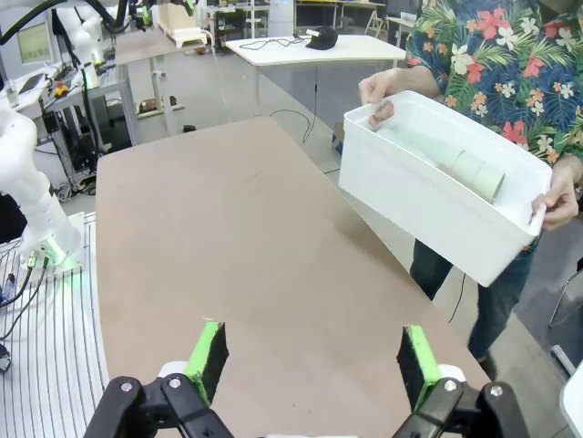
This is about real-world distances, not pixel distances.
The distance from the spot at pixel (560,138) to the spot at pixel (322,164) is 2039 mm.
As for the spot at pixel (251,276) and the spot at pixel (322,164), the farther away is the spot at pixel (322,164).
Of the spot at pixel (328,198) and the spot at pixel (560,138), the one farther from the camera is the spot at pixel (328,198).
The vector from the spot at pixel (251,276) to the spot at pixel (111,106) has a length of 2977 mm.
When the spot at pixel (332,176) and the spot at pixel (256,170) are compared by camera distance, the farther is the spot at pixel (332,176).
